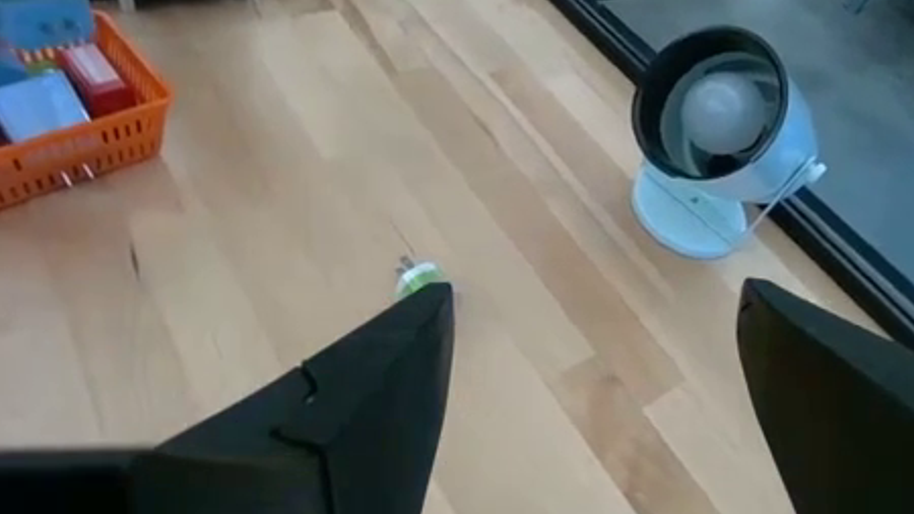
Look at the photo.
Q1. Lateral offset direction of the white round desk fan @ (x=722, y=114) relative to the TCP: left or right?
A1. right

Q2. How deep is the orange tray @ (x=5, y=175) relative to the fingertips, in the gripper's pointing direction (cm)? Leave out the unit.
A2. 28.2

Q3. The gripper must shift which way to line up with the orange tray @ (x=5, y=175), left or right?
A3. left

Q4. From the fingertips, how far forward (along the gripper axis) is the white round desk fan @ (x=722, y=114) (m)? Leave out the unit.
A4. 0.354

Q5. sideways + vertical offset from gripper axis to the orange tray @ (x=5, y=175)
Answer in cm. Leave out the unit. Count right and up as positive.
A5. (-33.8, -7.2)

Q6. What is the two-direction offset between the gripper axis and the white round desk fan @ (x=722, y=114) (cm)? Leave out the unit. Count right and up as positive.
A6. (11.4, -5.1)

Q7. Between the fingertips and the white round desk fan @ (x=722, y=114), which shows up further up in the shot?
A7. the white round desk fan @ (x=722, y=114)

